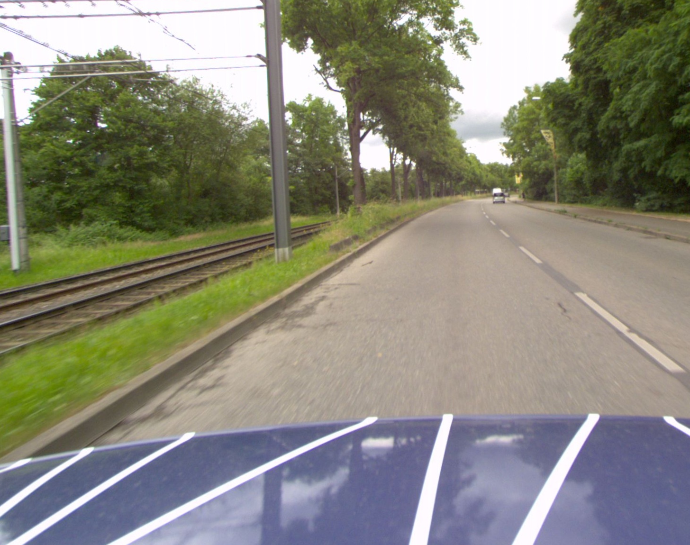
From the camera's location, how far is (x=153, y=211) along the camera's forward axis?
31306 mm

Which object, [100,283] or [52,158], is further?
[52,158]

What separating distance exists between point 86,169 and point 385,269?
853 inches

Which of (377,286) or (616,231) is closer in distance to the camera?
(377,286)

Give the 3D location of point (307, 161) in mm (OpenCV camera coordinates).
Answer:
(-3950, -13239, 52549)

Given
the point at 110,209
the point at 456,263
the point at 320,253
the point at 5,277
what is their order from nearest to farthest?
the point at 456,263
the point at 320,253
the point at 5,277
the point at 110,209

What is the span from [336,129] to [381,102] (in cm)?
3358

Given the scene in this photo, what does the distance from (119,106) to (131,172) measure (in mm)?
3946

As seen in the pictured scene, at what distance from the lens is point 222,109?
2933cm

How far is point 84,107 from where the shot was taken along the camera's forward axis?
25.3 m

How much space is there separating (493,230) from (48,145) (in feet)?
74.4

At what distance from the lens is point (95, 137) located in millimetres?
25870

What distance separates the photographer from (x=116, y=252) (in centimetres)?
2242

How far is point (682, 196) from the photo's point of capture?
1834cm

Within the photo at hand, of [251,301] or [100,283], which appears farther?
[100,283]

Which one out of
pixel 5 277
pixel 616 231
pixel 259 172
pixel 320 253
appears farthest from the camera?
pixel 259 172

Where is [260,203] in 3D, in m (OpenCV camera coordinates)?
(-6.88, -6.25, 40.57)

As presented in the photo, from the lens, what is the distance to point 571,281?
7.60 m

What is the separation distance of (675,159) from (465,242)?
10114mm

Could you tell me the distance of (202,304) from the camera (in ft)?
24.9

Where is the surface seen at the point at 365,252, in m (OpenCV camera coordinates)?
(0.70, -0.56, 12.77)

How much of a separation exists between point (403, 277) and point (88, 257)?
16.5 m

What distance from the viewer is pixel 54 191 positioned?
25114 mm
